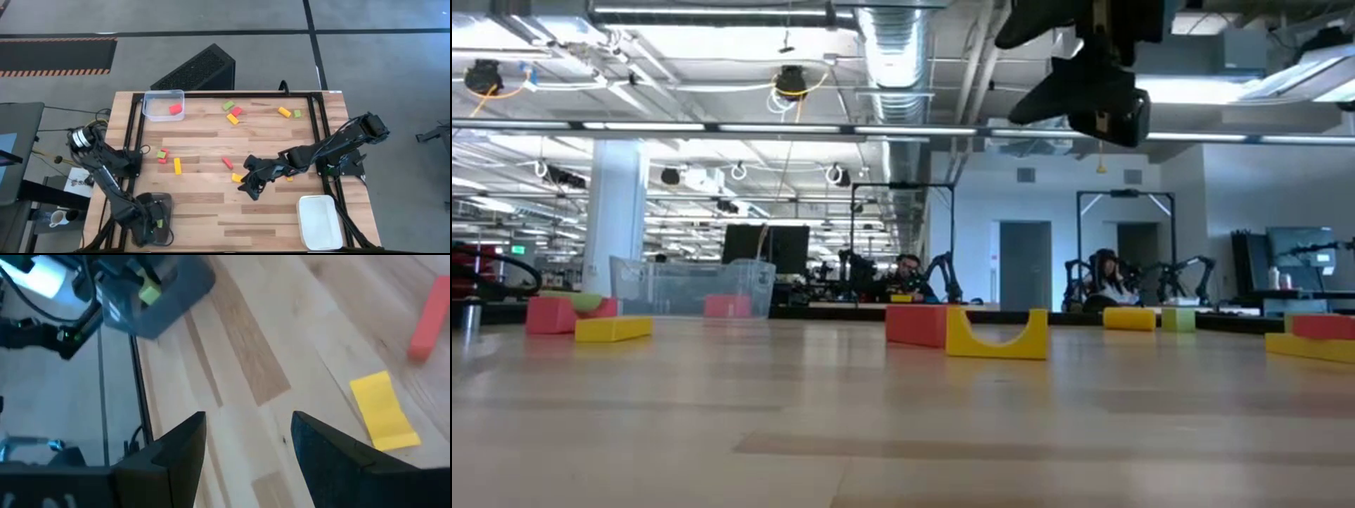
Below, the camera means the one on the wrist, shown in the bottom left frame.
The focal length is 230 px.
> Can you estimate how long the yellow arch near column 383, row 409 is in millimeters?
63 mm
